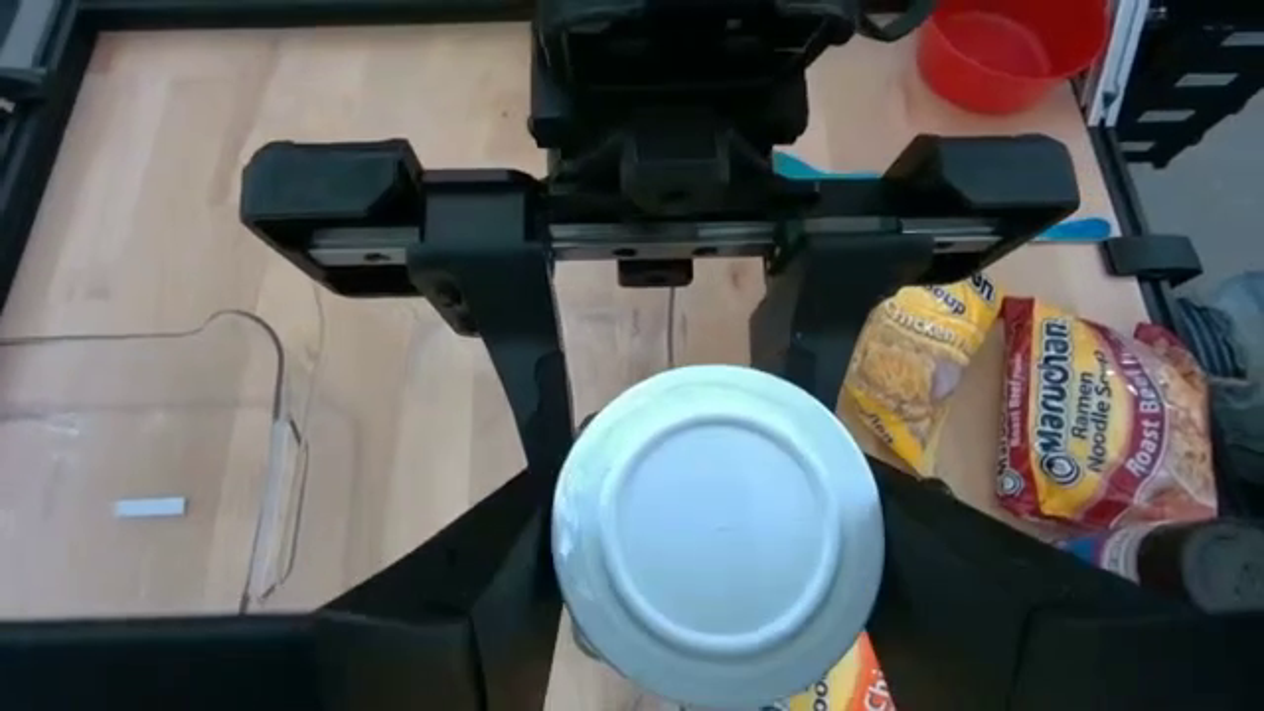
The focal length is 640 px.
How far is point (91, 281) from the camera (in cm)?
40.3
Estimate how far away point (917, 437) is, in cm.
34.9
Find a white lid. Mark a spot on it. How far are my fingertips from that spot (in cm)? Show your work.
Where the fingertips would meet: at (696, 473), depth ≈ 11.0 cm
White lid: at (715, 518), depth ≈ 8.3 cm
Forward = object depth − fingertip depth = 8.3 − 11.0 = -2.7 cm
Right of the fingertips ≈ 0.0 cm
Down from the fingertips ≈ 0.1 cm
Straight-line distance = √(forward² + right² + down²) = √((-2.7)² + 0.0² + 0.1²) = 2.7 cm
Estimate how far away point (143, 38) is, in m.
0.469
